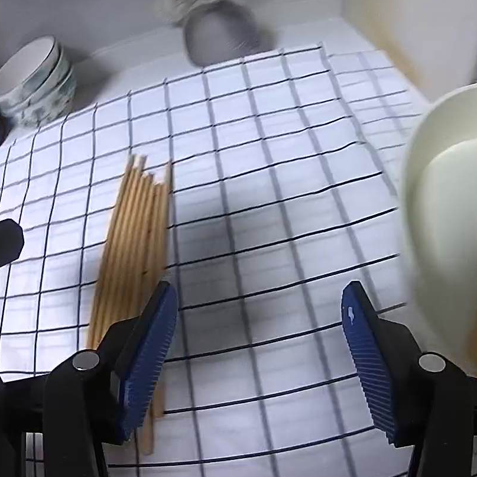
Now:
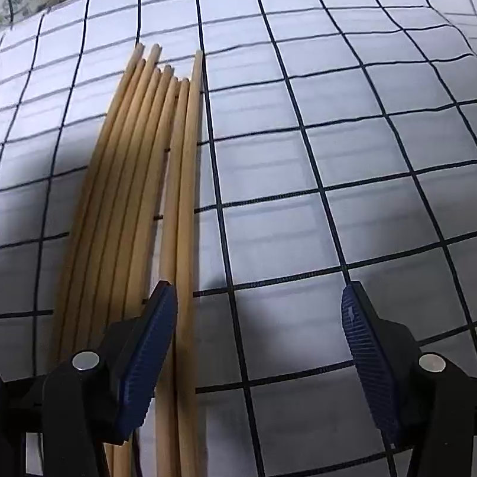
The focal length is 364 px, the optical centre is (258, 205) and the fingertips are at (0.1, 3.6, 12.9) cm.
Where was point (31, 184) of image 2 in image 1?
[70, 252]
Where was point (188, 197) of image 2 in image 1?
[161, 263]
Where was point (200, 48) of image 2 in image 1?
[170, 158]
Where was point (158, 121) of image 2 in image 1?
[144, 212]
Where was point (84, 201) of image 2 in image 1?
[103, 264]
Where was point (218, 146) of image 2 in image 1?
[178, 229]
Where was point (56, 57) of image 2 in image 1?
[76, 160]
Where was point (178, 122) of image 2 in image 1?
[156, 212]
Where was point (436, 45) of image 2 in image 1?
[332, 138]
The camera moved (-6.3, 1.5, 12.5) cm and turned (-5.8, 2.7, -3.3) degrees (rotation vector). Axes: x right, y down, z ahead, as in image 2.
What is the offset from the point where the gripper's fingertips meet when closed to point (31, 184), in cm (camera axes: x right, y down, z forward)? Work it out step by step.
Same point in image 1: (70, 252)
Lens distortion: too large to triangulate
Depth ≈ 18.1 cm
Right of the camera ≈ -13.2 cm
Down from the camera ≈ -1.3 cm
From the fingertips = (right, down, depth) - fingertips = (-13.2, -1.3, 18.1) - (0.1, 3.6, 12.9) = (-13.3, -4.9, 5.2) cm
If I closed now, would that point be between the fingertips? no
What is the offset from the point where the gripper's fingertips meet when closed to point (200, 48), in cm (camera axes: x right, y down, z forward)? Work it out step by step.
Same point in image 1: (170, 158)
Lens distortion: too large to triangulate
Depth ≈ 22.6 cm
Right of the camera ≈ -3.9 cm
Down from the camera ≈ -10.5 cm
From the fingertips = (right, down, depth) - fingertips = (-3.9, -10.5, 22.6) - (0.1, 3.6, 12.9) = (-4.0, -14.1, 9.7) cm
If I closed now, would that point be between the fingertips? no
